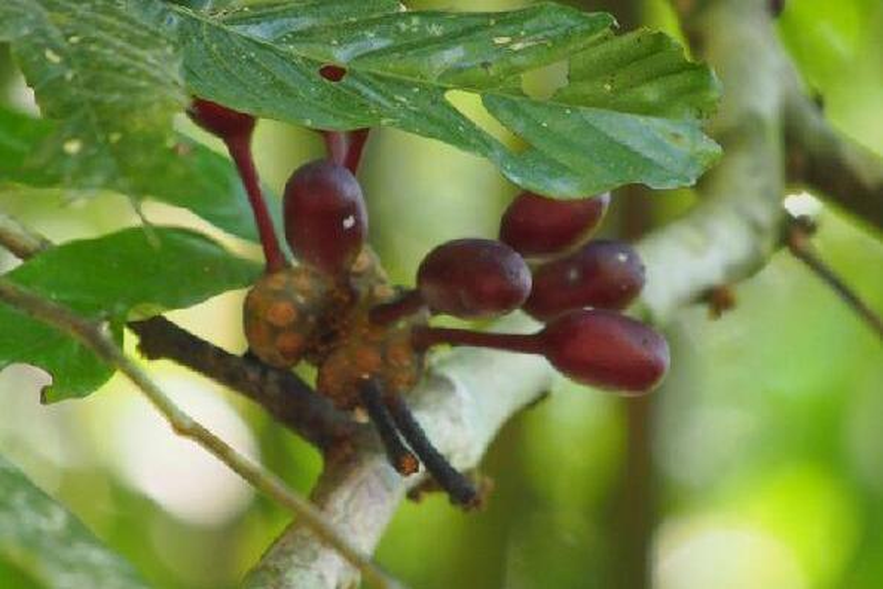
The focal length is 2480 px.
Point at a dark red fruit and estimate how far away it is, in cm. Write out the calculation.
Pixel: (587, 280)
Edges: (525, 304), (642, 264)
Apparent span = sqrt((642 - 525)**2 + (304 - 264)**2) = 124 px
Physical span ~ 1.8 cm
Depth = focal length * physical span / apparent span = 2480 * 1.8 / 124 = 36.0 cm
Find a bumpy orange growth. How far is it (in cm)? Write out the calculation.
Pixel: (370, 354)
Edges: (329, 396), (424, 314)
Apparent span = sqrt((424 - 329)**2 + (396 - 314)**2) = 125 px
Physical span ~ 1.8 cm
Depth = focal length * physical span / apparent span = 2480 * 1.8 / 125 = 35.7 cm
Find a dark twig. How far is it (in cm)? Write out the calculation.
Pixel: (247, 380)
Edges: (131, 323), (351, 433)
Apparent span = sqrt((351 - 131)**2 + (433 - 323)**2) = 246 px
Physical span ~ 3.6 cm
Depth = focal length * physical span / apparent span = 2480 * 3.6 / 246 = 36.3 cm
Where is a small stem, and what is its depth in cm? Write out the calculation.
Pixel: (256, 201)
Edges: (235, 136), (278, 269)
Apparent span = sqrt((278 - 235)**2 + (269 - 136)**2) = 140 px
Physical span ~ 2.0 cm
Depth = focal length * physical span / apparent span = 2480 * 2.0 / 140 = 35.4 cm
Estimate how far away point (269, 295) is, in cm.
35.4
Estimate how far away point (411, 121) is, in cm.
29.7
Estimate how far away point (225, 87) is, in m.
0.29
